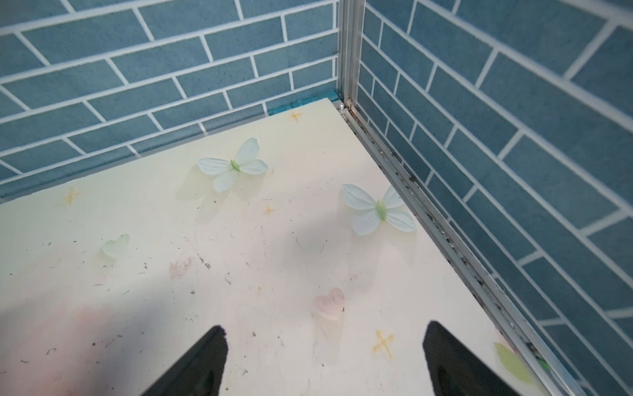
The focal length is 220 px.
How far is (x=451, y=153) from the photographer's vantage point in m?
0.303

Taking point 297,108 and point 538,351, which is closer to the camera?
point 538,351

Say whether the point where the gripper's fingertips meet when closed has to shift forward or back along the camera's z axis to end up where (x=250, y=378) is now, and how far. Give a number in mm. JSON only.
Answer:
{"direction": "forward", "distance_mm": 131}

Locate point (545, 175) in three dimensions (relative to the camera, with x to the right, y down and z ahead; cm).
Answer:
(20.8, -2.8, 20.7)

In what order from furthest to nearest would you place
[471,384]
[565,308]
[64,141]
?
[64,141]
[565,308]
[471,384]

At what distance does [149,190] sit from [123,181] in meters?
0.054

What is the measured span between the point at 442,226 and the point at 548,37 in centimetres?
24.0

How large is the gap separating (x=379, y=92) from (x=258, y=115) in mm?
242

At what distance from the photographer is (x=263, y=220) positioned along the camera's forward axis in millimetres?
318

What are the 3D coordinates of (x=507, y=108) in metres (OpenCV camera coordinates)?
(0.181, -0.090, 0.217)

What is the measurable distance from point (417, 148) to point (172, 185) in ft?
1.307

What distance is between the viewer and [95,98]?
32.9cm

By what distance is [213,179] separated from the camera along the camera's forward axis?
358 mm

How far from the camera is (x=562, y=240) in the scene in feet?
0.699

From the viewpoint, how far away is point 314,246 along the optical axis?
29.6 centimetres

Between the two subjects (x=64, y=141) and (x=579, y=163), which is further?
(x=64, y=141)

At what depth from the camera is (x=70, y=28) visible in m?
0.270

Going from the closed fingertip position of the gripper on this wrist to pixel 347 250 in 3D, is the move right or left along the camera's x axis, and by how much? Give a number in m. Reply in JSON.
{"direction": "right", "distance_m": 0.036}

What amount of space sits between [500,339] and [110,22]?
0.575 metres

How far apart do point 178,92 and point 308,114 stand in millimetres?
220

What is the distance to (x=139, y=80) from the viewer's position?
13.13 inches

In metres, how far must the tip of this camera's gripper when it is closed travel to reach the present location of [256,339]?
0.184

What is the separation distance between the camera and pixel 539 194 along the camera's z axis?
0.217 m

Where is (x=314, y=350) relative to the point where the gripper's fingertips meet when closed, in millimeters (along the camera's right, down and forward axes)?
(-7, 92, 143)

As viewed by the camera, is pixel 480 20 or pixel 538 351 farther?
pixel 538 351

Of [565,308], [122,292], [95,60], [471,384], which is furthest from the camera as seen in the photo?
[95,60]

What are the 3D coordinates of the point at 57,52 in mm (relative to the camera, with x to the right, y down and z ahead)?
(-330, -181, 280)
